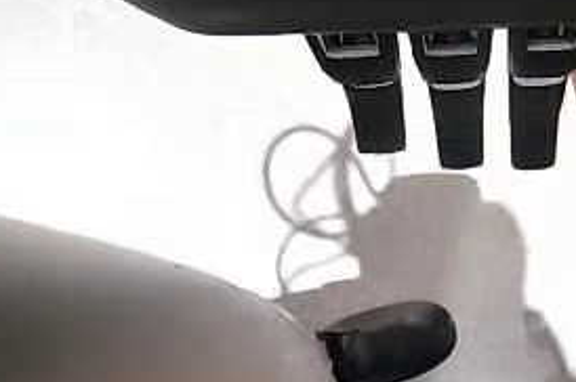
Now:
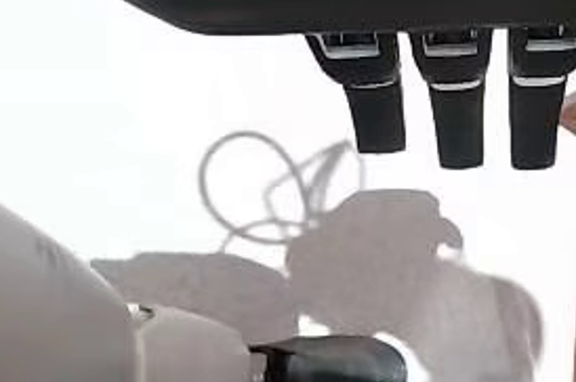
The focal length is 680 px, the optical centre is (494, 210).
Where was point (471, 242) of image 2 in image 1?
[484, 189]
